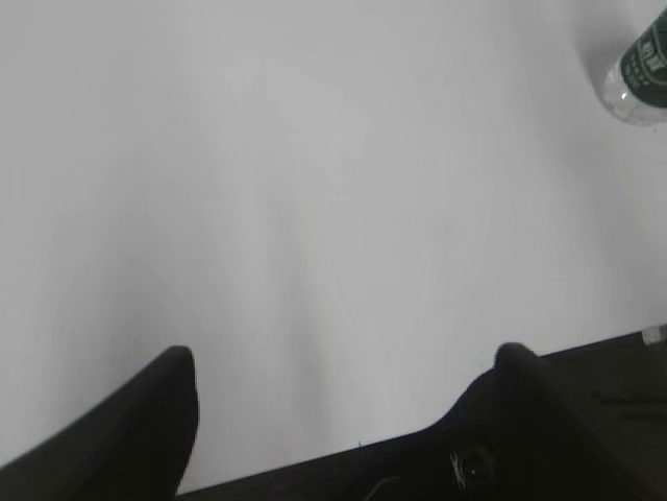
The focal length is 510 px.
1. how far do the fingers have to go forward to get to the bottle at pixel column 636, row 82
I need it in cm.
26.5 cm forward.
2. Could you tell me the side and height adjustment to line the gripper up with the bottle at pixel column 636, row 82 in cm?
Correction is 20.0 cm to the right and 4.7 cm up.
